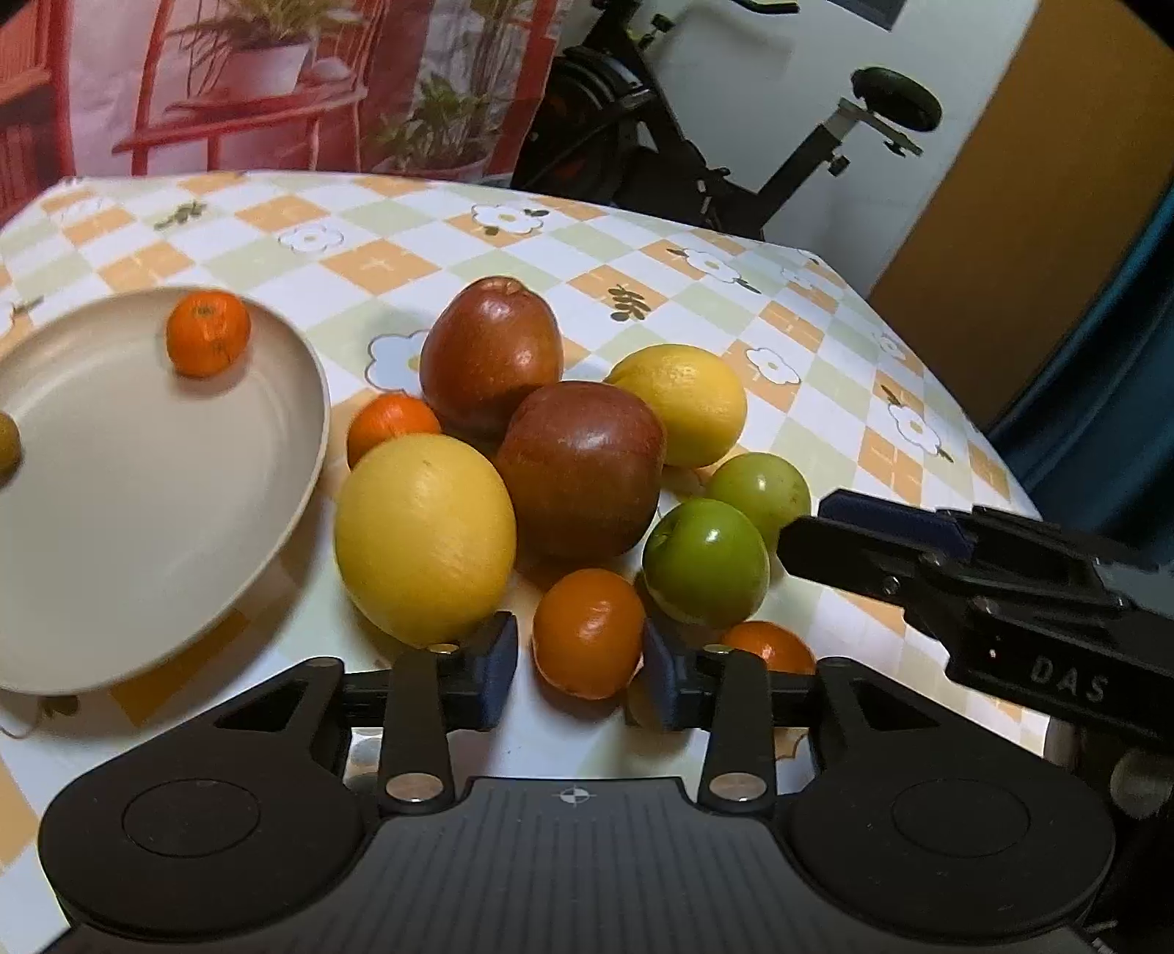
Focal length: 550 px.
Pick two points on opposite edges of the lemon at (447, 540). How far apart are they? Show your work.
Real size ≈ 5.1 cm
Edge pixels: (334, 540), (515, 540)
Size in the image = 515 − 334 = 181 px
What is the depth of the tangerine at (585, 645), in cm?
16.0
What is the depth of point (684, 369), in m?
0.225
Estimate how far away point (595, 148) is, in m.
1.157
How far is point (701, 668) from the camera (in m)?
0.111
